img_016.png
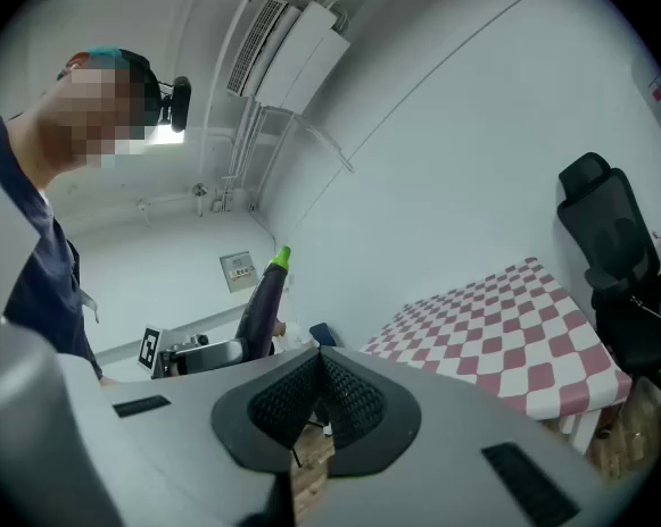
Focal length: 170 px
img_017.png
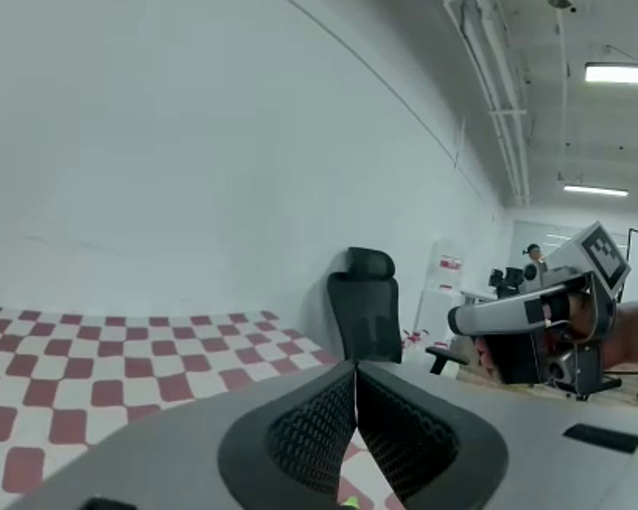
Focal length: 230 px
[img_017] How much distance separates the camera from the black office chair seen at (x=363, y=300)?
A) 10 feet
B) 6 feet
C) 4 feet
C) 4 feet
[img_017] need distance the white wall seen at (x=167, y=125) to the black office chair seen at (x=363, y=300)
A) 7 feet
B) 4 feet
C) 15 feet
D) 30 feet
B) 4 feet
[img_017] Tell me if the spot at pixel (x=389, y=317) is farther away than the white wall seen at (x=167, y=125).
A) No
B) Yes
B) Yes
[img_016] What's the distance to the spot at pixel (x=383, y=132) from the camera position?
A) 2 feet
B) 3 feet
B) 3 feet
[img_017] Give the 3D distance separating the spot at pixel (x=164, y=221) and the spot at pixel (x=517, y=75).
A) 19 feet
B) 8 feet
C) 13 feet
B) 8 feet
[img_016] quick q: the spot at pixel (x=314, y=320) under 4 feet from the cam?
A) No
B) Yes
A) No
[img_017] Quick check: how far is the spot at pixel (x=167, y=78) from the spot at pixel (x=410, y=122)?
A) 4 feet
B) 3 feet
A) 4 feet
